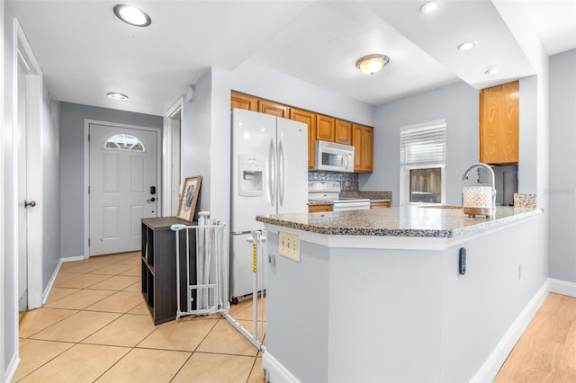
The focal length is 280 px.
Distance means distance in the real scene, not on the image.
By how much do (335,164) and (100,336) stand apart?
126 inches

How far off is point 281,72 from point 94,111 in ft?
9.93

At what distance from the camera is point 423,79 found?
11.6 feet

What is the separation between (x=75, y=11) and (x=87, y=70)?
1107 mm

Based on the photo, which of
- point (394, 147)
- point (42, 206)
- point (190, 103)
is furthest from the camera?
point (394, 147)

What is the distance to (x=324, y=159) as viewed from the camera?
12.7 ft

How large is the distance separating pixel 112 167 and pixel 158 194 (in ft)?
2.66

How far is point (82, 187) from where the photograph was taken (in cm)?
421

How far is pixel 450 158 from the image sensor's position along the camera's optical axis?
3.78 metres

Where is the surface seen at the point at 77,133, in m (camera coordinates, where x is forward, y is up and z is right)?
(4.16, 0.87, -3.13)

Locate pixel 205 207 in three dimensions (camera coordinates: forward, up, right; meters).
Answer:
(2.78, -0.16, -0.82)

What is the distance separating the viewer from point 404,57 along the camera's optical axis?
2904mm

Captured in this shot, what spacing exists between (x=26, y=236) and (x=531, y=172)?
4783 mm

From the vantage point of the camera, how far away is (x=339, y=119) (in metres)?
4.16

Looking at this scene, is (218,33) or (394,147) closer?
(218,33)

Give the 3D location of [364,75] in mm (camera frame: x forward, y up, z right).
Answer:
(3422, 1420, 934)

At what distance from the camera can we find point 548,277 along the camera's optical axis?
3.07m

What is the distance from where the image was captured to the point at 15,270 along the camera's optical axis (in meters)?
1.79

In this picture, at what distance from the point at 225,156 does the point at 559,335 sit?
3.12 metres

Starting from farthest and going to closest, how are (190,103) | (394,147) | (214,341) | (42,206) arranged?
(394,147)
(190,103)
(42,206)
(214,341)

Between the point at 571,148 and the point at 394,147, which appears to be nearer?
the point at 571,148

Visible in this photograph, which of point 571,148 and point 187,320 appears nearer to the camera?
point 187,320

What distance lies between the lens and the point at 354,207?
3.93 meters
